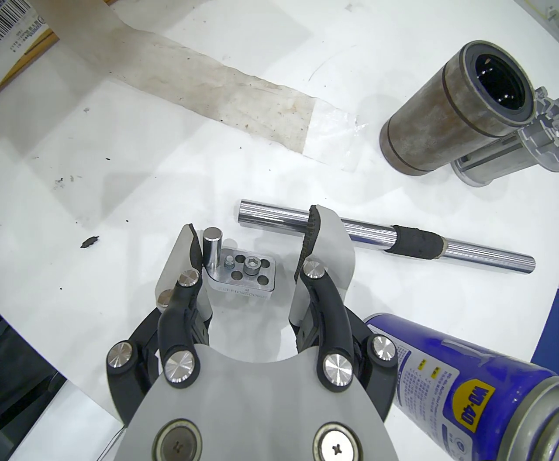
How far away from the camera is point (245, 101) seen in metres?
0.147

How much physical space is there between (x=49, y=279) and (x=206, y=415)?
0.137m

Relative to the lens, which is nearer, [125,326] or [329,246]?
[329,246]

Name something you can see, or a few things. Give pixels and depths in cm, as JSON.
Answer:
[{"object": "spray can", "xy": [459, 392], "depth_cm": 6.6}, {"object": "steel rod", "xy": [271, 216], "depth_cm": 13.0}]

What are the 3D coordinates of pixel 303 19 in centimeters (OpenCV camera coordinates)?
(2.8, -17.1, 16.4)

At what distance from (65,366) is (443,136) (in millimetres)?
259

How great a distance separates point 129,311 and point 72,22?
8.75 inches

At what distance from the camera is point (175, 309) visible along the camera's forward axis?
0.235 ft

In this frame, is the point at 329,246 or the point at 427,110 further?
the point at 427,110

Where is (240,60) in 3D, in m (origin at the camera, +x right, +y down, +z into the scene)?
(-0.023, -0.122, 0.152)

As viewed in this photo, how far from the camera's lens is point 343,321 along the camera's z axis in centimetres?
6.9

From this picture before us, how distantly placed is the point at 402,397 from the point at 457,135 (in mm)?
141

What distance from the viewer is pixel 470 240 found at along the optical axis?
0.479 ft

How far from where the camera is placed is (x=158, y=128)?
13.8cm

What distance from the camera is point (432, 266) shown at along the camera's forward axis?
140mm

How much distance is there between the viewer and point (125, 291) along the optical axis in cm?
12.2

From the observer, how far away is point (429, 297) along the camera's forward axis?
0.450 ft

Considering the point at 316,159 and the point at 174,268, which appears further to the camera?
the point at 316,159
